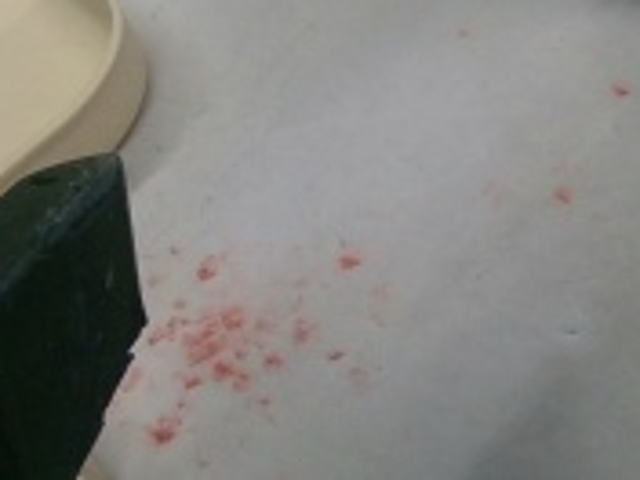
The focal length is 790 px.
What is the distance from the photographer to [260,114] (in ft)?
0.64

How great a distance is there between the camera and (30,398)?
0.08 m

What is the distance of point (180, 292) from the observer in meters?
0.17

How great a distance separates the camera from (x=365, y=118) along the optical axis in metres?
0.18

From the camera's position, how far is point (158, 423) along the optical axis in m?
0.16

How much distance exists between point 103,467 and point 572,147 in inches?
4.56

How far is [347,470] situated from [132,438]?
1.80 inches

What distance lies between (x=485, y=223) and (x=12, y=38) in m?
0.16

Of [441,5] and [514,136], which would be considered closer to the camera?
[514,136]

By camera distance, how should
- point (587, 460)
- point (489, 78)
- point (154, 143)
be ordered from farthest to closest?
1. point (154, 143)
2. point (489, 78)
3. point (587, 460)

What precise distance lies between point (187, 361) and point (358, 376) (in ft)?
0.12

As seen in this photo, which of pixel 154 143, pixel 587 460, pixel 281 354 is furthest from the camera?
pixel 154 143

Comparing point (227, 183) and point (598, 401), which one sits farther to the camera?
point (227, 183)

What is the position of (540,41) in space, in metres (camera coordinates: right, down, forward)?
(0.051, -0.046, 0.181)

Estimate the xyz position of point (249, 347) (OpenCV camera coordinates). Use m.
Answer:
(-0.014, 0.022, 0.162)

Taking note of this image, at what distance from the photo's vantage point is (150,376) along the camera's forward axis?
6.55 inches

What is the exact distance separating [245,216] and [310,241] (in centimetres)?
1.8

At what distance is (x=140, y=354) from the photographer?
17.0 cm

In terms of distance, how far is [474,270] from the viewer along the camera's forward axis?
15.6cm

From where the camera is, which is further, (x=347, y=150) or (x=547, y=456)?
(x=347, y=150)

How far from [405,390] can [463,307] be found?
0.066 ft

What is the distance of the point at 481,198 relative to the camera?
164 mm

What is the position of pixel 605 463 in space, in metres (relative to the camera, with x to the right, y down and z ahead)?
(0.048, 0.038, 0.129)
